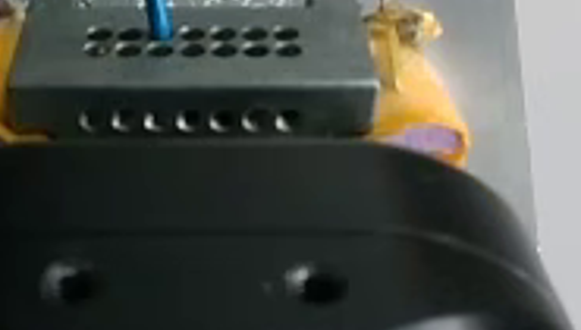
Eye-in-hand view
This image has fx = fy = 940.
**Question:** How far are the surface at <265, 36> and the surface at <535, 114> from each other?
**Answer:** 0.180 m

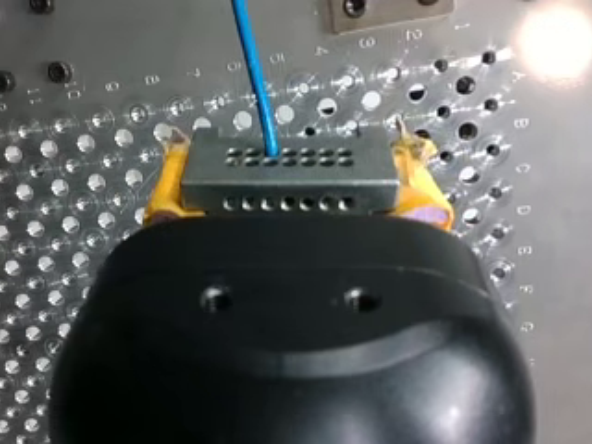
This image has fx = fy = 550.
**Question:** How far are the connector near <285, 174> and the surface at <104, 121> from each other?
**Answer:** 0.177 m

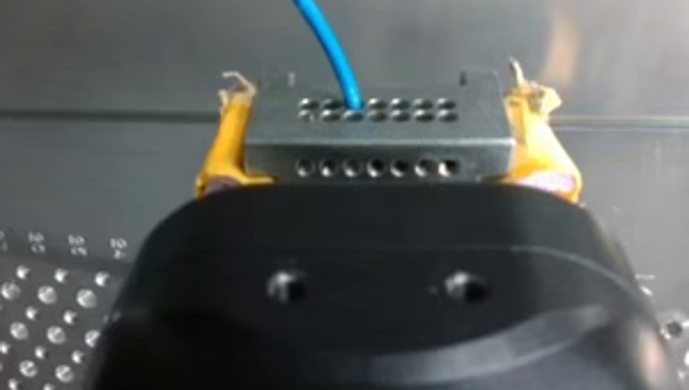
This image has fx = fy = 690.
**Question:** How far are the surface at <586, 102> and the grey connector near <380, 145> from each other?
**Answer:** 0.118 m

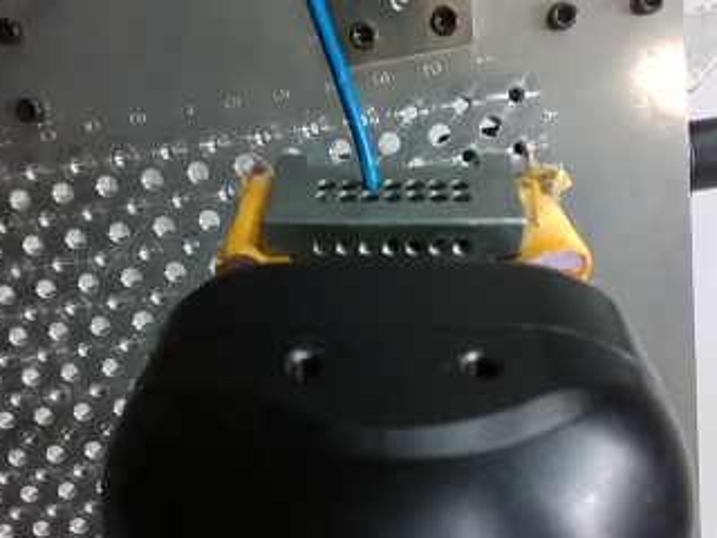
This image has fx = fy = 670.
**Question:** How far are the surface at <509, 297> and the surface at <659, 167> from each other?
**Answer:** 0.204 m

